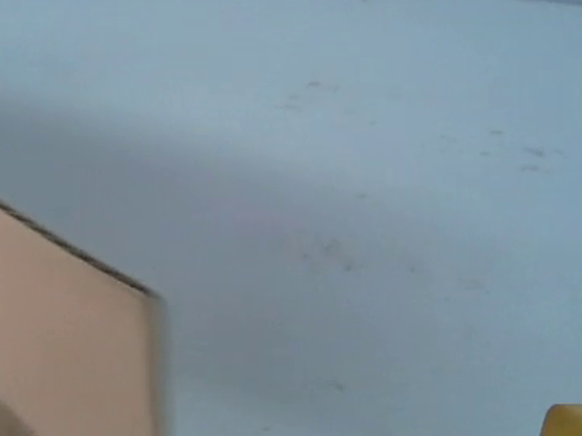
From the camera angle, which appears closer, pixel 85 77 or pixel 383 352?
pixel 383 352

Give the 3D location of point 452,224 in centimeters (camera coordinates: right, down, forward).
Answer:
(9.2, 0.4, 37.6)

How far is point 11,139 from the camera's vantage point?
1.235 ft

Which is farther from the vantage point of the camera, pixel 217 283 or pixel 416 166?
pixel 416 166

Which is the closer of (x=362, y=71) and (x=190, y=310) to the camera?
(x=190, y=310)

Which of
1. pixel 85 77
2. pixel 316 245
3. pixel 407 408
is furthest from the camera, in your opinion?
pixel 85 77

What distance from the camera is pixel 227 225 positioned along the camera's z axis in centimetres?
35.7

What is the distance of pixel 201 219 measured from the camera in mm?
357

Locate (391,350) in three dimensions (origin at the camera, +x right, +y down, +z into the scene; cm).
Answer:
(5.0, 6.6, 32.2)

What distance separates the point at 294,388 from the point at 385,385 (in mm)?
44

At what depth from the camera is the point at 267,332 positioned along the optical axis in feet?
1.048

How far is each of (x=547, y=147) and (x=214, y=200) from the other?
0.219 metres

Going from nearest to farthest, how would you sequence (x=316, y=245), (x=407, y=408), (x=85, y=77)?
(x=407, y=408) < (x=316, y=245) < (x=85, y=77)

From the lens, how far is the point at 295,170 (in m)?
0.388

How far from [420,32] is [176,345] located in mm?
308

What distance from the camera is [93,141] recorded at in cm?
38.3

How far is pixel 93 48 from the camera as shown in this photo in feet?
1.427

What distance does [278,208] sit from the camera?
36.8 centimetres

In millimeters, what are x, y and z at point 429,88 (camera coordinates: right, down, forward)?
(95, -90, 445)

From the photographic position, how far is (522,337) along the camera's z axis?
33.6 centimetres

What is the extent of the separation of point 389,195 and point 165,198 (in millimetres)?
134

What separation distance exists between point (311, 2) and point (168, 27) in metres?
0.116

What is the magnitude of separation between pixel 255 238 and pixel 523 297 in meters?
0.147
